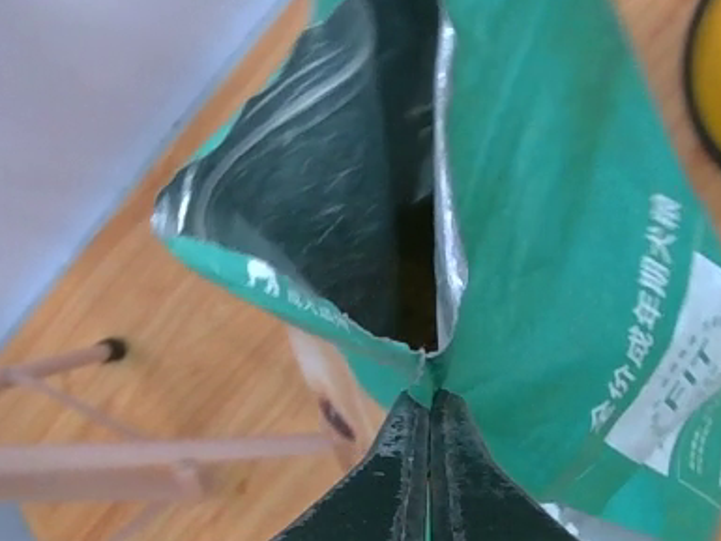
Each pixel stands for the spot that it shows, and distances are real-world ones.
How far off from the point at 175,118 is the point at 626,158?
1.896ft

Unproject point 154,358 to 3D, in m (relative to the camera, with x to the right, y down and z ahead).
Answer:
(-0.160, 0.070, 0.651)

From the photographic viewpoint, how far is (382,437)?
0.117m

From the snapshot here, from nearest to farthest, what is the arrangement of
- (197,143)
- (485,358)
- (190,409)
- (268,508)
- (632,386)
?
(485,358) < (632,386) < (268,508) < (190,409) < (197,143)

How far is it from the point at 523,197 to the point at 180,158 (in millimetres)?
558

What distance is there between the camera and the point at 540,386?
0.524 ft

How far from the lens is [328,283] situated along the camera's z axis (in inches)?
6.08

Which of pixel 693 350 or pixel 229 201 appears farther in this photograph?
pixel 693 350

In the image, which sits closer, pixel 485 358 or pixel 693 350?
pixel 485 358

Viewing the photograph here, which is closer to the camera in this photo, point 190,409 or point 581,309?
point 581,309

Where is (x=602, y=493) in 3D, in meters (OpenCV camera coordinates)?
(0.057, 0.052, 0.183)

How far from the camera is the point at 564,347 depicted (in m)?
0.164

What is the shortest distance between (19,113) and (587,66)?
54.8 centimetres

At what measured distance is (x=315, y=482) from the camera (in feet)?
1.814

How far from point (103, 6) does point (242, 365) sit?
0.279m

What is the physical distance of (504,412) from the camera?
0.507ft

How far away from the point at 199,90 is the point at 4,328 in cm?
27.9

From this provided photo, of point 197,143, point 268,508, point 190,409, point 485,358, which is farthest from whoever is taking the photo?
point 197,143

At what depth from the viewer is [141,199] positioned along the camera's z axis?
69.8 centimetres

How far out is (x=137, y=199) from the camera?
702 mm

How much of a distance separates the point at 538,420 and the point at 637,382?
0.034 meters

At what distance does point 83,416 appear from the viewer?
671 millimetres

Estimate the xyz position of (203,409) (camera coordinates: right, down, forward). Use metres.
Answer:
(-0.116, 0.104, 0.615)
